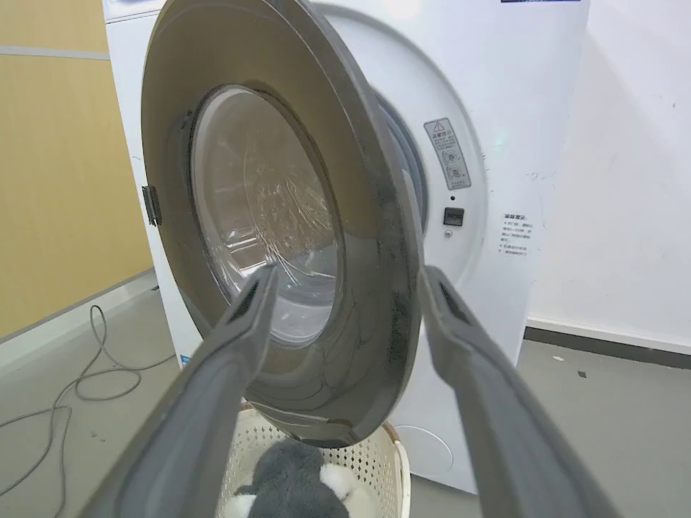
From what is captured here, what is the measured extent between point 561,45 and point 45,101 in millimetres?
1158

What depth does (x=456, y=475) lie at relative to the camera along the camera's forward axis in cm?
56.1

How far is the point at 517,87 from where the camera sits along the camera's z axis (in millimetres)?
333

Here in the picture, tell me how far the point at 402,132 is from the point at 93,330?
1.122m

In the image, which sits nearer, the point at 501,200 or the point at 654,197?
the point at 501,200

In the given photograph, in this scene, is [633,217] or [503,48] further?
[633,217]

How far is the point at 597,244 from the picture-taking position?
814mm

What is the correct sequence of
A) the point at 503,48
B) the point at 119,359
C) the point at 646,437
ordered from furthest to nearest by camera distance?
the point at 119,359, the point at 646,437, the point at 503,48

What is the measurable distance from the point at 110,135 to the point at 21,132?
9.17 inches

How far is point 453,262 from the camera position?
0.441 m

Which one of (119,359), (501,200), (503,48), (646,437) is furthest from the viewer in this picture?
(119,359)

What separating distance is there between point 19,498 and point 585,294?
1.248m

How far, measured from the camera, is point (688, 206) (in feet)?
2.381

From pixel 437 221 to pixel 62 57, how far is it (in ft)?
3.627

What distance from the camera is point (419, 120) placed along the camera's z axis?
39.4cm

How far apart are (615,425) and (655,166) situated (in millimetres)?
546

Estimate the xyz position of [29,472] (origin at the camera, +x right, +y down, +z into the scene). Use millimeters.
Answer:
(-598, 404, 627)

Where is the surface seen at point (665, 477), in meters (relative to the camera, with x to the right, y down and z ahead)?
(0.571, 0.391, 0.602)

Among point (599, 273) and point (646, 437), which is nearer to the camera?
point (646, 437)

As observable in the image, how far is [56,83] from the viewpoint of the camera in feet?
2.940

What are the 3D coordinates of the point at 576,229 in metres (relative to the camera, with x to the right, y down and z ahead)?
(0.539, -0.070, 0.820)

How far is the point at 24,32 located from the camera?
0.825m

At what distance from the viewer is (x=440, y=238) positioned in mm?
436
